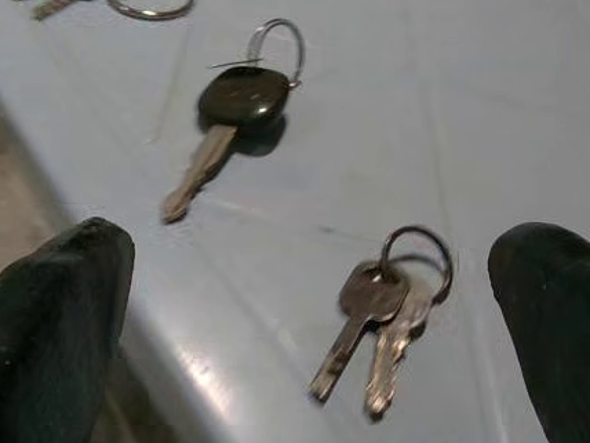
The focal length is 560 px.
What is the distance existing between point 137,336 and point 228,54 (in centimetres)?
13.3

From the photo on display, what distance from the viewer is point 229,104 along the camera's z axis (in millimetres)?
199

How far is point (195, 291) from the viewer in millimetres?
163

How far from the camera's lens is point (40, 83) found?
0.21 m

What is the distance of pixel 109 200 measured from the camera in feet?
0.58

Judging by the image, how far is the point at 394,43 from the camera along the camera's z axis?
26.9 cm

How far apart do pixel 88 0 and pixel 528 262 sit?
22.8 centimetres

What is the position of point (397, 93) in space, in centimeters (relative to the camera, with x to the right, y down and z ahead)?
(4.5, -5.6, 24.3)

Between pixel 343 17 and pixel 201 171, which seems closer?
pixel 201 171

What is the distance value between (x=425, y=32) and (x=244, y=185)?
0.15 metres

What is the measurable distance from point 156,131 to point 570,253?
0.15 metres

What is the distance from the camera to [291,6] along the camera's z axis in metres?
0.27

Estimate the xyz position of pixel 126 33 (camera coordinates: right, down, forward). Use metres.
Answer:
(-0.072, -0.080, 0.235)

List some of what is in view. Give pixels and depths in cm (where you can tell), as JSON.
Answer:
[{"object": "ring", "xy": [156, 15]}, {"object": "single black-headed key", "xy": [229, 115], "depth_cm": 19.8}]

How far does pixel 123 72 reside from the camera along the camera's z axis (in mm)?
220

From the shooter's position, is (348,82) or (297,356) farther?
(348,82)

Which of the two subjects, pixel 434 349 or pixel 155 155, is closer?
pixel 434 349

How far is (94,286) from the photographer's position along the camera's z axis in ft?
0.27
